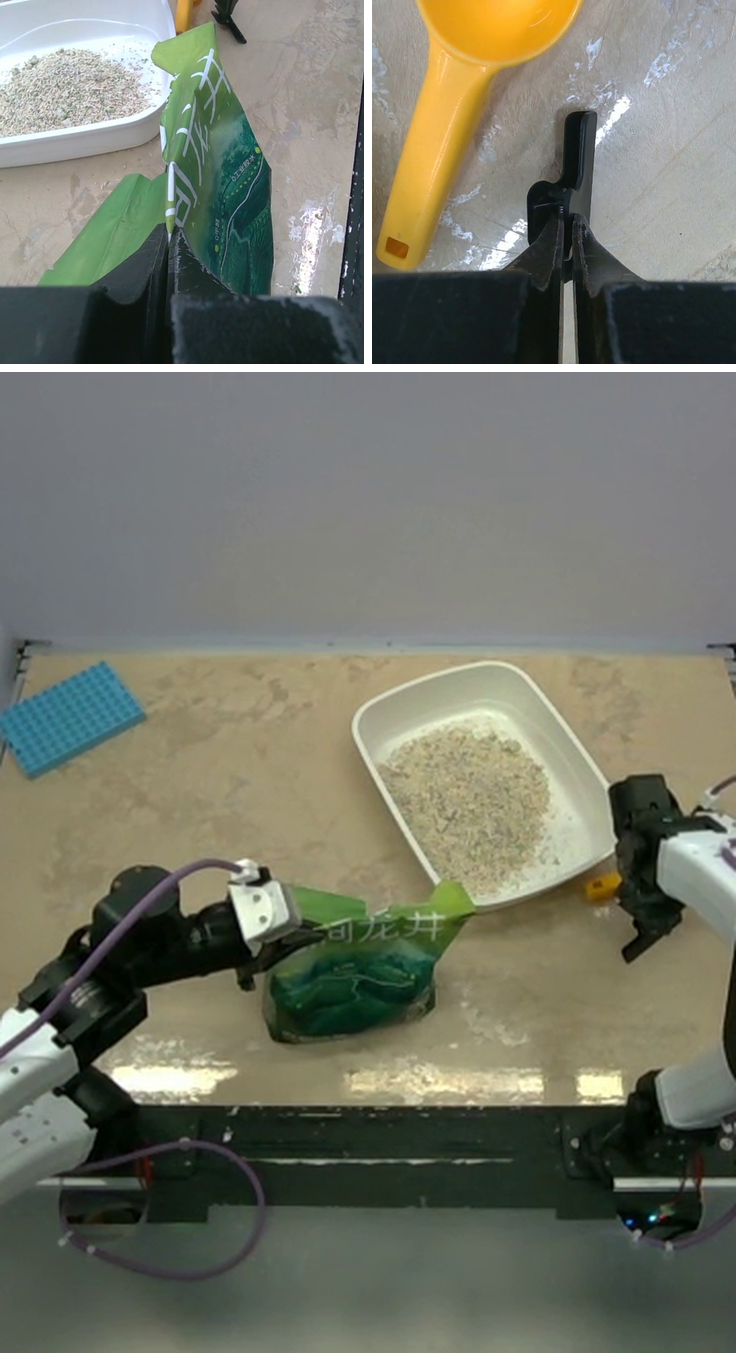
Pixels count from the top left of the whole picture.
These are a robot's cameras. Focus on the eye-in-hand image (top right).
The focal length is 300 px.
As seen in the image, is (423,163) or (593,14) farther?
(593,14)

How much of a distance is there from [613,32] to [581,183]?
3.07 inches

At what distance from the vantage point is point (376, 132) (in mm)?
152

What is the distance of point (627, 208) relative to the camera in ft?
0.589

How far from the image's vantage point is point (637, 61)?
0.154m

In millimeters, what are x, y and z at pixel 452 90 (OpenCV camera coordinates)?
(-37, -34, 112)

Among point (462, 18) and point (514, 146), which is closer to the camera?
point (462, 18)

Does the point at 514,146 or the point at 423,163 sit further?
the point at 514,146

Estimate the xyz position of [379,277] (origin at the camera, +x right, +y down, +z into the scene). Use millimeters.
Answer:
(-20, 11, 35)

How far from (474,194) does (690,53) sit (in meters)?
0.140

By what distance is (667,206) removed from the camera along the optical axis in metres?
0.182

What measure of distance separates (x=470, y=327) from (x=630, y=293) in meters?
0.017

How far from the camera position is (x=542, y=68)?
151 millimetres

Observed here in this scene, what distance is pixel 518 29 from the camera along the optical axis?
0.112 m

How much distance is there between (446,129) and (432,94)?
0.014 metres

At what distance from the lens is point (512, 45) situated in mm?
110

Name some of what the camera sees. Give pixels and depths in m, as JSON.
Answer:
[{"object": "yellow plastic scoop", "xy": [452, 122], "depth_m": 0.118}, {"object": "beige marbled table", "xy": [702, 113], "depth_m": 0.166}]

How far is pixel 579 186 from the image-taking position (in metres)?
0.151
